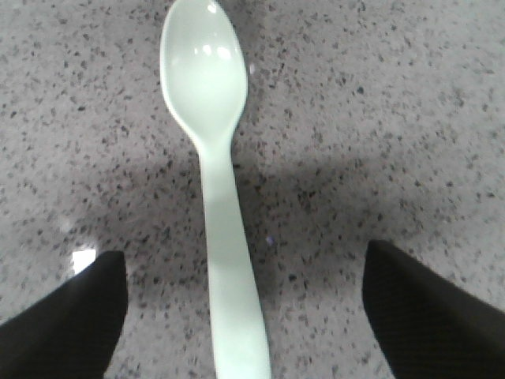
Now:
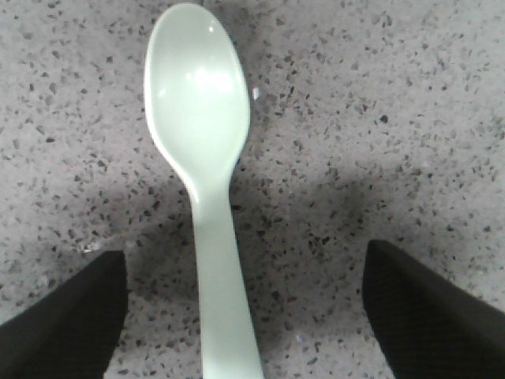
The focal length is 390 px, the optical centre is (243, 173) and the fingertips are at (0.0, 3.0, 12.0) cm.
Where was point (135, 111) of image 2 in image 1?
[152, 84]
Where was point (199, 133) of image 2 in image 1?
[205, 102]
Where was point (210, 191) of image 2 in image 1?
[215, 150]
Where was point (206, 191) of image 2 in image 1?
[211, 152]
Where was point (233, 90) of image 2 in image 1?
[232, 64]
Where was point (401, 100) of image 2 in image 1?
[374, 74]
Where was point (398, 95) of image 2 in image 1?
[372, 69]
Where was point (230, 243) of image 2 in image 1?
[233, 198]
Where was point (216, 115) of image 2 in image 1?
[219, 86]
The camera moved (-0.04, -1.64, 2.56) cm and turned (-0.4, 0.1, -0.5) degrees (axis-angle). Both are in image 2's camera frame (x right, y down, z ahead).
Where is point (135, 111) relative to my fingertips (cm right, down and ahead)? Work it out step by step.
Same point in image 1: (152, 84)
Lens distortion: small
Without the rotation = (152, 84) rotated by (0.4, -0.1, 0.5) degrees = (152, 80)
Shift in y = 80 - 111 = -31 px
Pixels from centre = 80 - 173 = -93 px
Depth = (focal length · move down - pixels from centre · move ahead) / shift = (390 · (-1.64) - (-93) · 2.56) / (-31) = (-639.6 - (-238.08)) / (-31) = -401.52 / (-31) = 13.0 cm
Right of the camera = (x - centre x) · depth / focal length = (135 - 243) · 13.0 / 390 = -3.6 cm
Down from the camera = (y - centre y) · depth / focal length = (111 - 173) · 13.0 / 390 = -2.1 cm
From the fingertips = (right, down, depth) - fingertips = (-3.6, -2.1, 13.0) - (0.0, 3.0, 12.0) = (-3.6, -5.1, 1.0) cm
Is that point where the fingertips would close? no
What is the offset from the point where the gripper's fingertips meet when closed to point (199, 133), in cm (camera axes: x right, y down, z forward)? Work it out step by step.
Same point in image 1: (205, 102)
Lens distortion: small
Without the rotation = (205, 102) rotated by (0.4, -0.1, 0.5) degrees = (205, 99)
Shift in y = 99 - 133 = -34 px
Pixels from centre = 99 - 173 = -74 px
Depth = (focal length · move down - pixels from centre · move ahead) / shift = (390 · (-1.64) - (-74) · 2.56) / (-34) = (-639.6 - (-189.44)) / (-34) = -450.16 / (-34) = 13.2 cm
Right of the camera = (x - centre x) · depth / focal length = (199 - 243) · 13.2 / 390 = -1.5 cm
Down from the camera = (y - centre y) · depth / focal length = (133 - 173) · 13.2 / 390 = -1.4 cm
From the fingertips = (right, down, depth) - fingertips = (-1.5, -1.4, 13.2) - (0.0, 3.0, 12.0) = (-1.5, -4.4, 1.2) cm
Is that point where the fingertips would close? no
